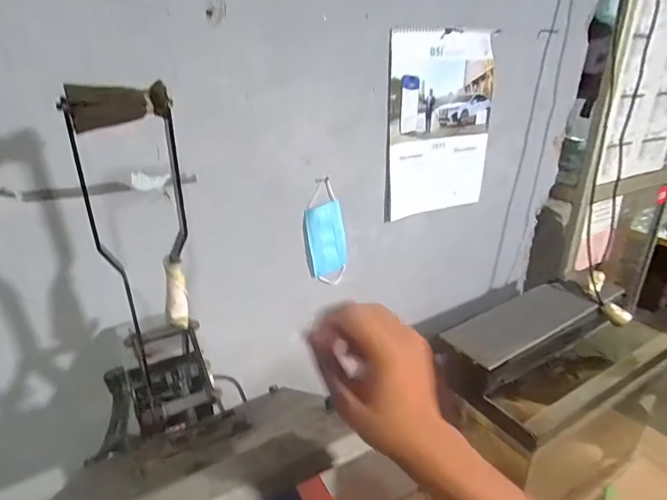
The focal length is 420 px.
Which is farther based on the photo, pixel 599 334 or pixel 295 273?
pixel 599 334

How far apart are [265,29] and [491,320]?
104.3cm

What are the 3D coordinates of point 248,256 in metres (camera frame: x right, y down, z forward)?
(-0.195, 0.015, 0.955)

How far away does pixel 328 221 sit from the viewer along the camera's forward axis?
0.960m

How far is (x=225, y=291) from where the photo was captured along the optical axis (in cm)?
95.2

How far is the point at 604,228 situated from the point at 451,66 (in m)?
0.675

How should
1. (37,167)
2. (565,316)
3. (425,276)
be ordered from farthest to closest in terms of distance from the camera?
(425,276) → (565,316) → (37,167)

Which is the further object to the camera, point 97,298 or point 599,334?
point 599,334

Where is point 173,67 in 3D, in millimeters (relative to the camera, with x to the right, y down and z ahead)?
(-289, -330, 760)

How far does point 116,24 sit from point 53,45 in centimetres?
10.7

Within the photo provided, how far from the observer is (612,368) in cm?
129.0

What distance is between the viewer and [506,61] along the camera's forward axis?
1.237 meters

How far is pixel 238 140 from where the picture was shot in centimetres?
85.3

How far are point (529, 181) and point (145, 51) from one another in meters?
1.099

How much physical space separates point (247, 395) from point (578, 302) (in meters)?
0.931

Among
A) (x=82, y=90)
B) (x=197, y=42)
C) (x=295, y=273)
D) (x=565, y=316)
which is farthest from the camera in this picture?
(x=565, y=316)

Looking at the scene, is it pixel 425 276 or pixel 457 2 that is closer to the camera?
pixel 457 2

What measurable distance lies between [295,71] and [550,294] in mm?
944

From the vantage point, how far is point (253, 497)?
369 mm

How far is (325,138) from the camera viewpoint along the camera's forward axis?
3.053 feet

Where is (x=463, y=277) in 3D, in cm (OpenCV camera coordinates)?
(42.8, 9.2, 140.4)

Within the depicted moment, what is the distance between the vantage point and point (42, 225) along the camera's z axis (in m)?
0.691

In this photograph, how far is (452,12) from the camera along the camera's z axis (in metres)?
0.944
